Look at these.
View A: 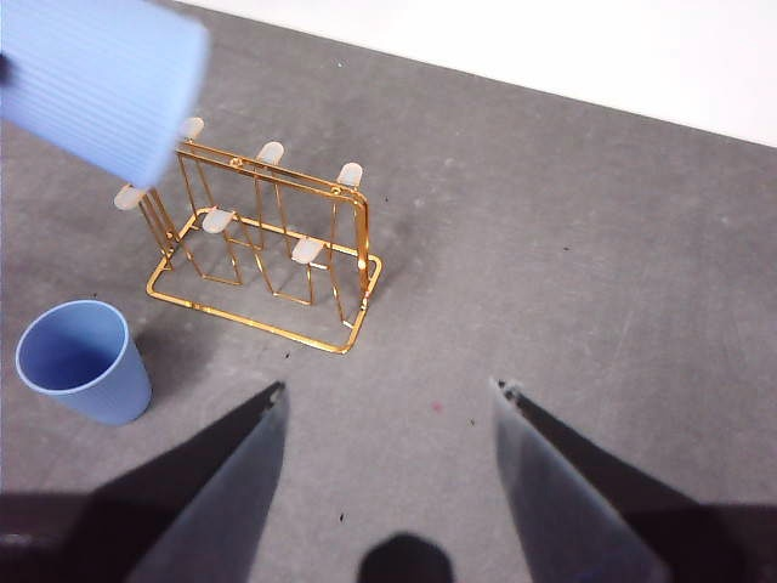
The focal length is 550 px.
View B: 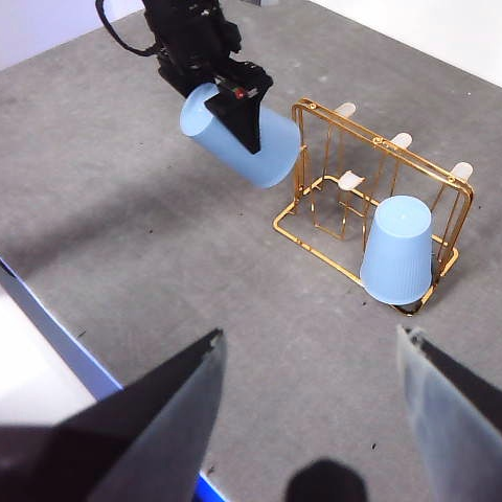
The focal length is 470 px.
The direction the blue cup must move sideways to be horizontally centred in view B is left.
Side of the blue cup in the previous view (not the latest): left.
